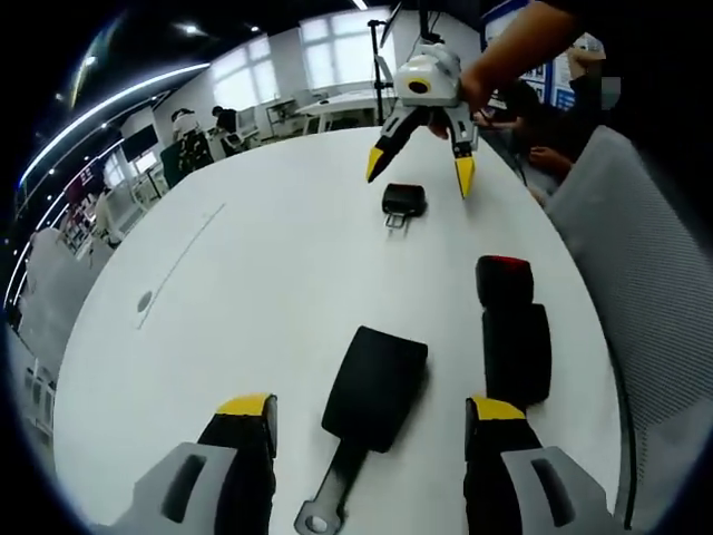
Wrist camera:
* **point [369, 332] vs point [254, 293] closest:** point [369, 332]
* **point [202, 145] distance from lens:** 1.93 meters
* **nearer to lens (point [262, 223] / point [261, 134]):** point [262, 223]
